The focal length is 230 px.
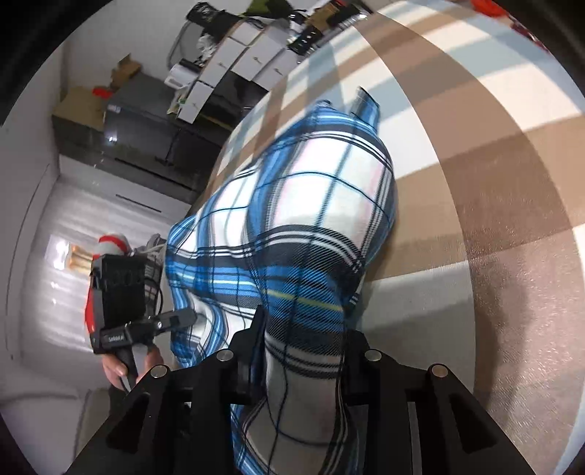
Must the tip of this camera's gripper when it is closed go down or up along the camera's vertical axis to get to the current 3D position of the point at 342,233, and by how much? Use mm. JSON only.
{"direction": "up", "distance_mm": 45}

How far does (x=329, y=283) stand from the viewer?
0.304ft

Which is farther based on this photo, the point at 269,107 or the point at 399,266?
the point at 269,107

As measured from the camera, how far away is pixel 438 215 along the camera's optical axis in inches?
3.46

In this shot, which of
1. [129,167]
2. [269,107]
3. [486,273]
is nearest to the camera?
[486,273]

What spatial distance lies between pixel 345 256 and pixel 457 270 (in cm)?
5.1

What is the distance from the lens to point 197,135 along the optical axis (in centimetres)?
144.2

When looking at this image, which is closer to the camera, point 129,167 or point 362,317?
point 362,317

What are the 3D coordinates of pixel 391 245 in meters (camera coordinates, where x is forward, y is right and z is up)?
(0.110, 0.047, 0.004)

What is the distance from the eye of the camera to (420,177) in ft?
0.327

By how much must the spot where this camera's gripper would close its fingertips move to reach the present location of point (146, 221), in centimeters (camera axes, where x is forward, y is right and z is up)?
(244.7, -212.4, 47.3)

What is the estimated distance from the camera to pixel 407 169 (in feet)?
0.352

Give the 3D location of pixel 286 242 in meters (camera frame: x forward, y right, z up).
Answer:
(0.100, -0.006, 0.005)

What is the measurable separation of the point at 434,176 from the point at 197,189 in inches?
103.17

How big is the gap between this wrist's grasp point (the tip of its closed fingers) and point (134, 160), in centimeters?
253.4

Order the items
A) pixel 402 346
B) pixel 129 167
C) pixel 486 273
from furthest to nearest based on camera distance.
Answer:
pixel 129 167 > pixel 402 346 > pixel 486 273

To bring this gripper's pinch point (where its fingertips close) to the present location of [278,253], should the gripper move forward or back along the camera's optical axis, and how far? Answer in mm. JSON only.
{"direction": "back", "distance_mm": 30}

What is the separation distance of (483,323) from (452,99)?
122 mm

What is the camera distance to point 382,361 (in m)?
0.069

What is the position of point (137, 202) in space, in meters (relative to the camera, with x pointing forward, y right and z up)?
(2.380, -2.154, 0.682)

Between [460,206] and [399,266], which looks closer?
[460,206]

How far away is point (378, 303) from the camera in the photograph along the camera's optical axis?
4.23 inches

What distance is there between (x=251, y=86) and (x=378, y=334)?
173.3 centimetres

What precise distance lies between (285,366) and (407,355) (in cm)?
5.6

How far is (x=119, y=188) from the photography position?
208.4cm

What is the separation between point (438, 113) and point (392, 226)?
0.253 feet

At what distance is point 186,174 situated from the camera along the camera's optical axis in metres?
2.053
